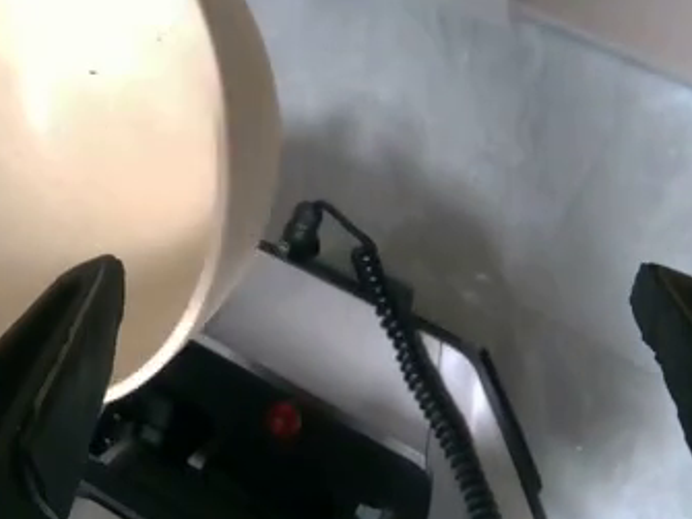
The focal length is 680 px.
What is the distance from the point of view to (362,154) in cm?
78.9

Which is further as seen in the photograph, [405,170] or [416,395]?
[405,170]

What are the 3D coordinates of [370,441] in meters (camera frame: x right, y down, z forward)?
(0.019, 0.149, 0.549)

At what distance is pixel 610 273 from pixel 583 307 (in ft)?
0.143

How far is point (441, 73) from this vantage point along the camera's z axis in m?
0.760

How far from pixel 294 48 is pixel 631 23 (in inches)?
14.88

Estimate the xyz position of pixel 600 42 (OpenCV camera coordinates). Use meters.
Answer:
(0.218, -0.186, 0.597)

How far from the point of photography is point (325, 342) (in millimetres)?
560

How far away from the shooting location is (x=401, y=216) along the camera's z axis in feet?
2.542

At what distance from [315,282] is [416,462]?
167 millimetres

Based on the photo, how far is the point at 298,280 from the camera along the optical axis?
0.569 m

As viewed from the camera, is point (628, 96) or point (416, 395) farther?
point (628, 96)

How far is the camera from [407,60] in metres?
0.771

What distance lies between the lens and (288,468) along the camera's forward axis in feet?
1.843

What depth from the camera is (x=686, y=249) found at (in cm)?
69.0

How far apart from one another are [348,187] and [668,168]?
1.111 ft

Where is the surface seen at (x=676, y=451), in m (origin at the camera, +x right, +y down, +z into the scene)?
(0.339, 0.198, 0.690)

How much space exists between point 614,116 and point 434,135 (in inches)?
7.32

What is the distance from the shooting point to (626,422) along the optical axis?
2.318 ft

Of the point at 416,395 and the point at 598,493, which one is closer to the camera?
the point at 416,395

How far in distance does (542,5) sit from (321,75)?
0.917 feet
